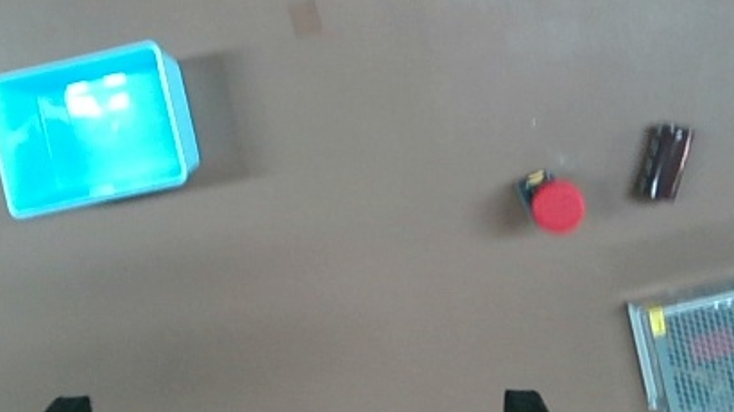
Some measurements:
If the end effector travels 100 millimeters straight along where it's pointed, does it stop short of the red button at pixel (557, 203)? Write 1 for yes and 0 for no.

1

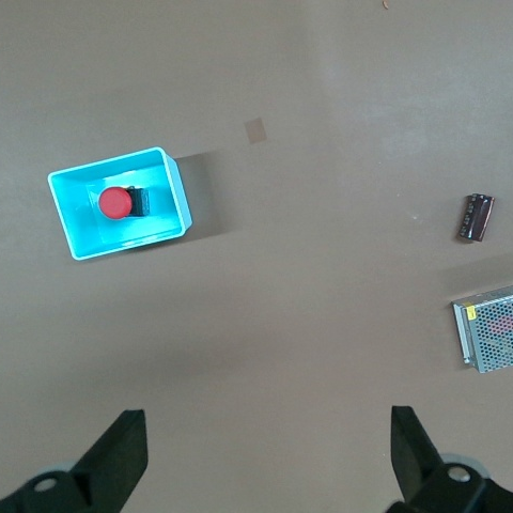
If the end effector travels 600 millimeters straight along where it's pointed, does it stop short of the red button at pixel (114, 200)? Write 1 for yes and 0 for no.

0

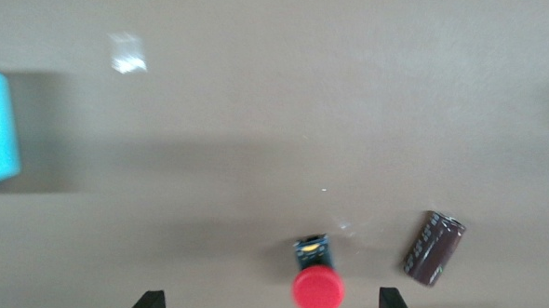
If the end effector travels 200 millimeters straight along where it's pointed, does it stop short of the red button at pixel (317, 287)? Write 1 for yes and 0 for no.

0

